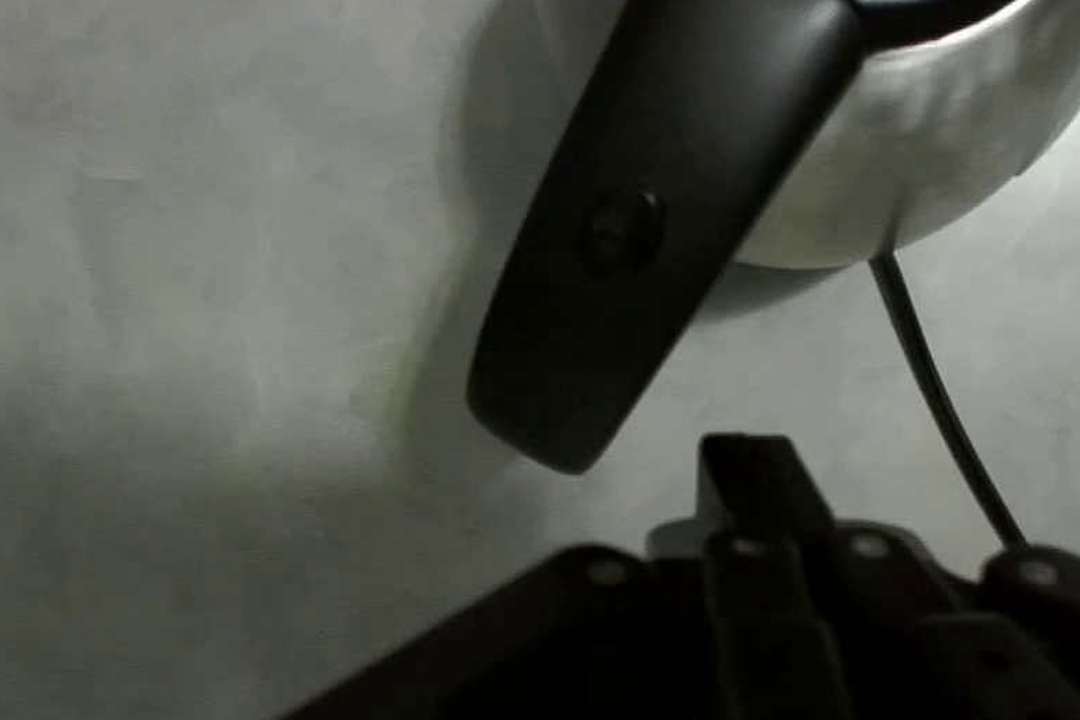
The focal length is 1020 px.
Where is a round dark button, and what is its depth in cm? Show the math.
Pixel: (623, 222)
Endpoints: (622, 189), (622, 273)
Size in the image = 273 - 189 = 84 px
Real size ~ 1.5 cm
Distance = focal length * real size / size in the image = 1020 * 1.5 / 84 = 18.2 cm
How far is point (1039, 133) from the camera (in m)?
0.229
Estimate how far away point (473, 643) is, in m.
0.106
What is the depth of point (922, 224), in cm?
27.0
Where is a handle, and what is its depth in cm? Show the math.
Pixel: (728, 67)
Endpoints: (557, 145), (733, 251)
Size in the image = sqrt((733 - 557)**2 + (251 - 145)**2) = 205 px
Real size ~ 3.7 cm
Distance = focal length * real size / size in the image = 1020 * 3.7 / 205 = 18.4 cm
